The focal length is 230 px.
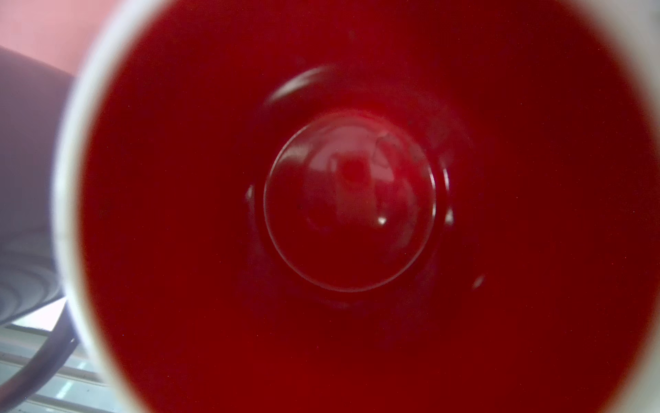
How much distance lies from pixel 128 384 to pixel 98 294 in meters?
0.017

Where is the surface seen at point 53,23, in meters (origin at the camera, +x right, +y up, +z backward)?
(-0.128, 0.087, -0.110)

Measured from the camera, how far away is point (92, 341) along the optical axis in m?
0.041

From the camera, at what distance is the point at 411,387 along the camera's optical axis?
62mm

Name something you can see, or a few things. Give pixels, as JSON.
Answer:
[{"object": "red-lined mug", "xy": [350, 200]}]

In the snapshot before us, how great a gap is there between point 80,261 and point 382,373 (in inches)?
3.22

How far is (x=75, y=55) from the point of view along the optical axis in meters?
0.112

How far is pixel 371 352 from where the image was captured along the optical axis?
79 mm

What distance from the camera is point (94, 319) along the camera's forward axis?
1.66 inches

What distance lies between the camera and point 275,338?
0.249 feet

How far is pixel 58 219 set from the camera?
4.0cm

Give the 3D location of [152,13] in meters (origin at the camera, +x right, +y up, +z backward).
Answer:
(-0.030, 0.034, -0.040)

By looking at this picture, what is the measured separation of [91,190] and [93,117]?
12mm

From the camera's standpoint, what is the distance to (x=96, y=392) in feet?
0.536
